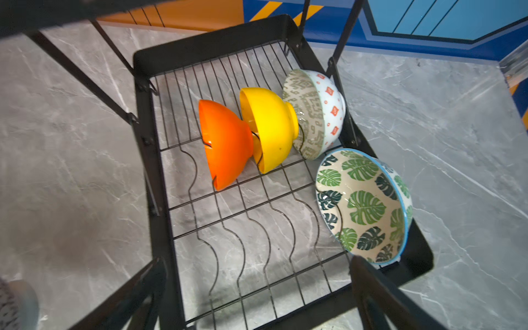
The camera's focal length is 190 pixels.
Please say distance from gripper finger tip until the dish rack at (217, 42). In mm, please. 360 mm
